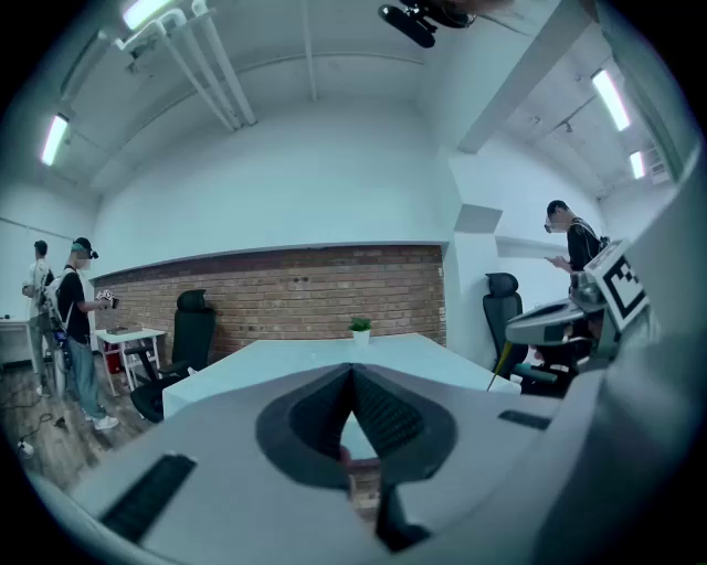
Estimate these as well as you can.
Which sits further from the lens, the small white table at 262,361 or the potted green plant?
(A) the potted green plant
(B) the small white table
A

